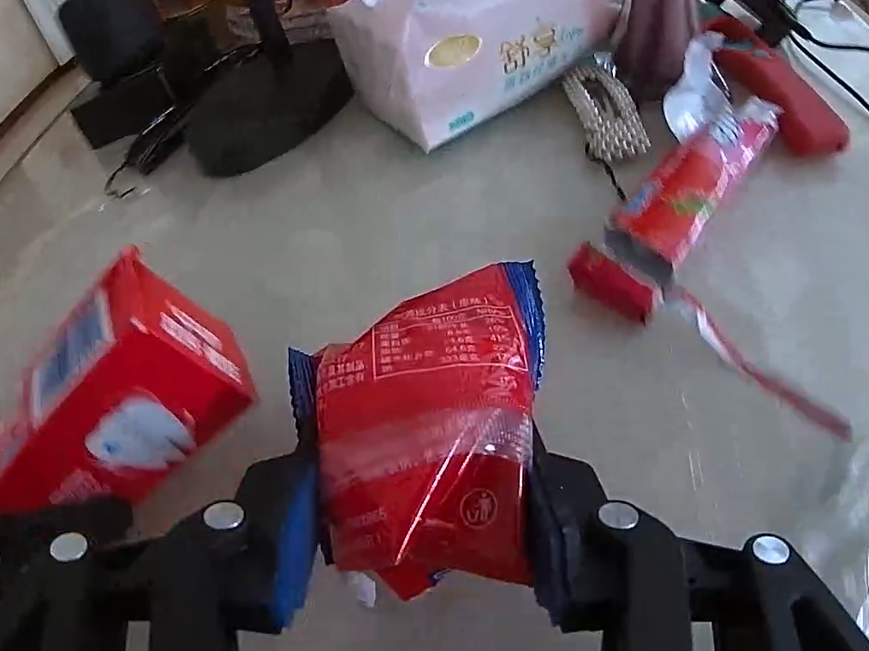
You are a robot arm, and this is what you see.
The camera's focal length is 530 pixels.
Question: With +z pointing forward from the camera, does the tissue pack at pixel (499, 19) have the lesser z coordinate compared with the red snack wrapper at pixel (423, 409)?
Answer: no

Question: Moving straight from the camera at a steady speed, which of the tissue pack or the red snack wrapper would be reached later?
Answer: the tissue pack

